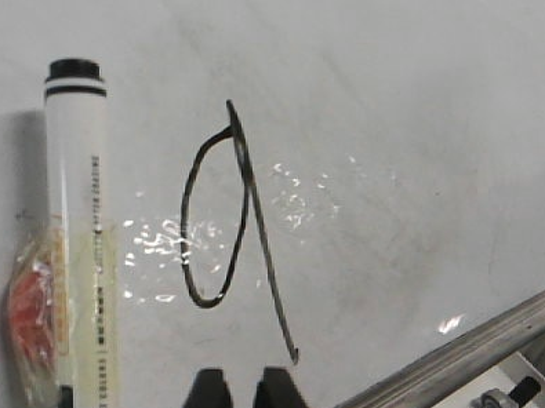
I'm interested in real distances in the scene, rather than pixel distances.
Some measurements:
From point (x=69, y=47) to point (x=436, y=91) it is 193 millimetres.
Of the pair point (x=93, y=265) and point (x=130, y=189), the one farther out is point (x=130, y=189).
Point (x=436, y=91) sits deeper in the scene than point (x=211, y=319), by 107 millimetres.
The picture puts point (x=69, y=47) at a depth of 199 millimetres.
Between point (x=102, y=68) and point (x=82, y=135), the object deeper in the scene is point (x=102, y=68).
